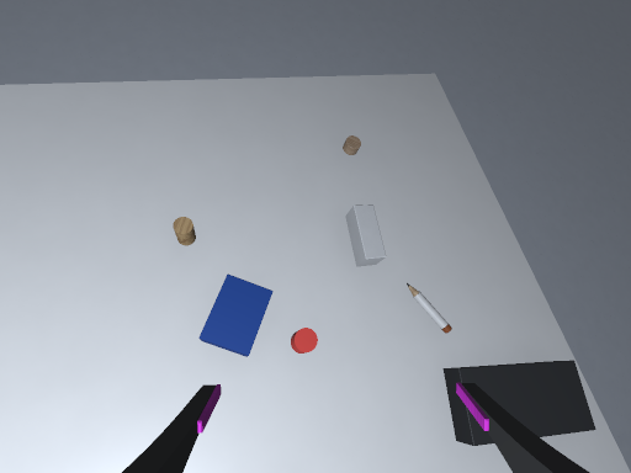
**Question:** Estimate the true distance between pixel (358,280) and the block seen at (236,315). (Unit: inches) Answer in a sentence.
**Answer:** Measured in 3D, the distance from pixel (358,280) to the block seen at (236,315) is 7.8 in.

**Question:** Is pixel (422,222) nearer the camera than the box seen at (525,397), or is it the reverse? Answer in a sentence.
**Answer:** When pixel (422,222) and the box seen at (525,397) are compared by distance to the camera, the closer is the box seen at (525,397).

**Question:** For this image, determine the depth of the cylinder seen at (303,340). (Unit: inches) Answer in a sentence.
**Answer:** In camera coordinates, the cylinder seen at (303,340) has a depth of 17.3 in.

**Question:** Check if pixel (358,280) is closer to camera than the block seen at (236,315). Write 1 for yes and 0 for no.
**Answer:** 0

